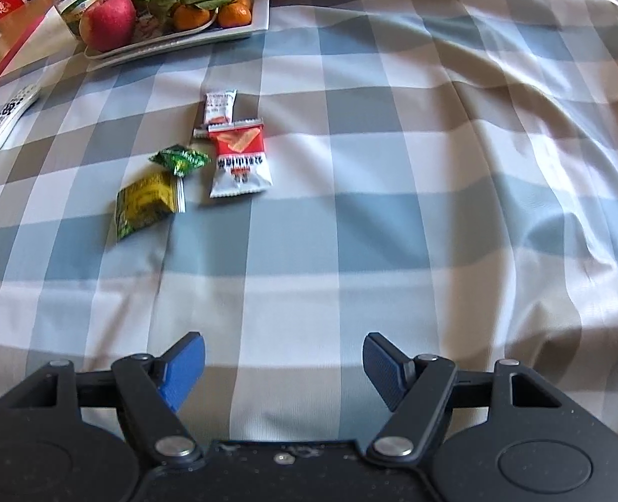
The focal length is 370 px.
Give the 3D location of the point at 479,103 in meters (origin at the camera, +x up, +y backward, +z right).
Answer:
(0.139, -0.307, 0.163)

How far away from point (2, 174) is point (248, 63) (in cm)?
33.5

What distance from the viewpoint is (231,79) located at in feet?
1.174

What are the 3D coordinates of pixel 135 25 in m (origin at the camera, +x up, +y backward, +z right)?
(0.309, -0.400, -0.232)

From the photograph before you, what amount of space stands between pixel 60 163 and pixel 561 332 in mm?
479

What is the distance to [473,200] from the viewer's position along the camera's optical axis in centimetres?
26.1

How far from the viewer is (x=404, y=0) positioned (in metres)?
0.384

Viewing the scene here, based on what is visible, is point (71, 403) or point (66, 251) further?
point (66, 251)

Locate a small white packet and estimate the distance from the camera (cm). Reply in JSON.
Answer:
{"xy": [217, 107], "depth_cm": 31.8}

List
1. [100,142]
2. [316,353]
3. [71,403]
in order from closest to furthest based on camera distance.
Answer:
[71,403] < [316,353] < [100,142]

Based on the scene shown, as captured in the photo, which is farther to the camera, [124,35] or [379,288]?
[124,35]

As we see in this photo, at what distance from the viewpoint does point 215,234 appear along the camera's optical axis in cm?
27.3

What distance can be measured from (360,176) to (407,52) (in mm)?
182

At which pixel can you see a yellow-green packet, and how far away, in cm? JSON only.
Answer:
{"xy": [146, 201], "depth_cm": 26.3}

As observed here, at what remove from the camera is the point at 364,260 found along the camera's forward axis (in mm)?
255

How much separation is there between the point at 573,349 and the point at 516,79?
0.267m

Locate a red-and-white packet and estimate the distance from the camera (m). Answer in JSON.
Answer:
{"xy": [239, 160], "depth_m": 0.290}

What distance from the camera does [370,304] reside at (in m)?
0.241

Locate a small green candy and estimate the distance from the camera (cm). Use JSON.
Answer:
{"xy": [178, 158], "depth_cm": 28.2}

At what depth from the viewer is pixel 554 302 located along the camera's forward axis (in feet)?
0.721

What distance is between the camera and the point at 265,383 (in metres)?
0.220
